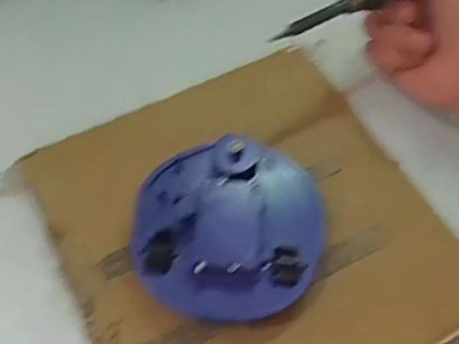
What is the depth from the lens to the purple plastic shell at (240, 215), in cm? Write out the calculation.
Opposite edges: (132, 226), (326, 226)
Actual span across the line of sight: about 11.0 cm
Apparent span = 326 - 132 = 194 px
Focal length: about 560 px
Depth = focal length * actual span / apparent span = 560 * 11.0 / 194 = 31.8 cm
